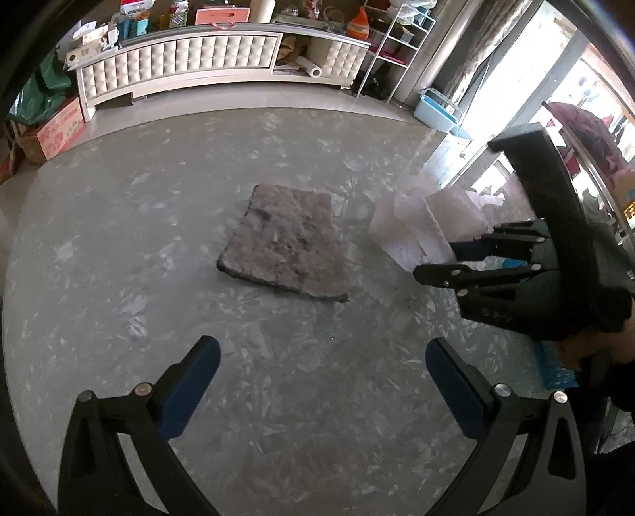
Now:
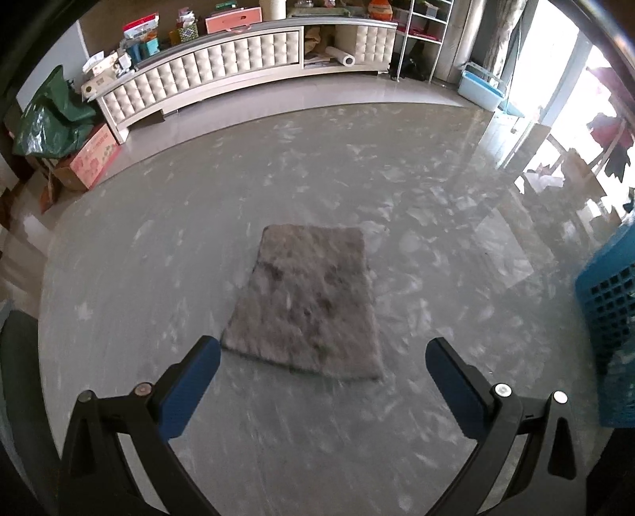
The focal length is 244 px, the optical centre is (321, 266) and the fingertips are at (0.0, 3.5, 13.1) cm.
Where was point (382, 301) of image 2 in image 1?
[344, 248]
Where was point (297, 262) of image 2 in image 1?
[282, 210]
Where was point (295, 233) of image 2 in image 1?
[280, 191]
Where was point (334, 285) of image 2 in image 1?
[309, 229]
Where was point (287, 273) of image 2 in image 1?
[274, 217]
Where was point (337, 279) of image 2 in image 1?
[311, 225]
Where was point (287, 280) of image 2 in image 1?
[274, 221]
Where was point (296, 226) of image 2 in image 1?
[280, 186]
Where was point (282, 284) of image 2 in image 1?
[270, 224]
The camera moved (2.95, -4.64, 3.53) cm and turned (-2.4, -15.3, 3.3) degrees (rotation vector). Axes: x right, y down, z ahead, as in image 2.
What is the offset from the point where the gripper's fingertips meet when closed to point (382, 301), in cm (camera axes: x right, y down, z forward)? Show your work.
In image 1: (344, 248)
Lens distortion: small
With the camera's turn undone = (344, 248) rotated by (2.4, 15.3, -3.3) degrees = (412, 233)
Shift in y = 233 − 301 = -68 px
Pixels from centre = 233 − 266 = -33 px
Depth = (focal length × move down − pixels from centre × move ahead) / shift = (244 × (-4.64) − (-33) × 3.53) / (-68) = (-1132.16 − (-116.49)) / (-68) = -1015.67 / (-68) = 14.9 cm
Right of the camera = (x − centre x) × depth / focal length = (382 − 321) × 14.9 / 244 = 3.7 cm
Down from the camera = (y − centre y) × depth / focal length = (301 − 266) × 14.9 / 244 = 2.1 cm
Offset = (right, down, depth) − fingertips = (3.7, 2.1, 14.9) − (0.0, 3.5, 13.1) = (3.7, -1.4, 1.8) cm
Between the fingers? no
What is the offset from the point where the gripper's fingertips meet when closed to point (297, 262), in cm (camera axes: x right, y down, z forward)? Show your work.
In image 1: (282, 210)
Lens distortion: small
With the camera's turn undone = (282, 210) rotated by (2.4, 15.3, -3.3) degrees = (344, 200)
Shift in y = 200 − 262 = -62 px
Pixels from centre = 200 − 266 = -66 px
Depth = (focal length × move down − pixels from centre × move ahead) / shift = (244 × (-4.64) − (-66) × 3.53) / (-62) = (-1132.16 − (-232.98)) / (-62) = -899.18 / (-62) = 14.5 cm
Right of the camera = (x − centre x) × depth / focal length = (297 − 321) × 14.5 / 244 = -1.4 cm
Down from the camera = (y − centre y) × depth / focal length = (262 − 266) × 14.5 / 244 = -0.2 cm
Offset = (right, down, depth) − fingertips = (-1.4, -0.2, 14.5) − (0.0, 3.5, 13.1) = (-1.4, -3.7, 1.4) cm
Between the fingers? no
